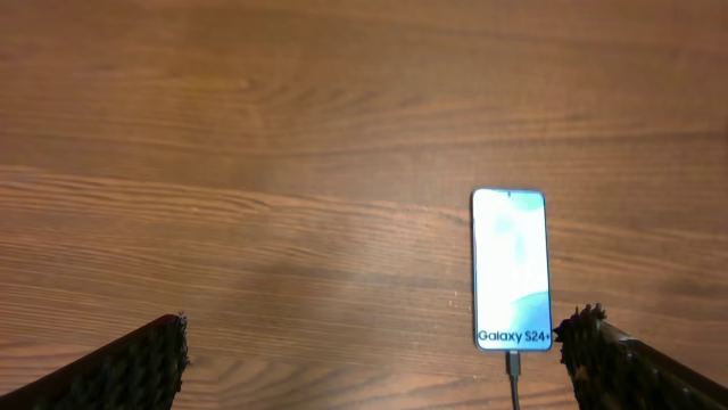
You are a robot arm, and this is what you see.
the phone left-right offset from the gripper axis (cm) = right 14.4
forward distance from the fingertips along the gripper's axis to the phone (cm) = 21.9
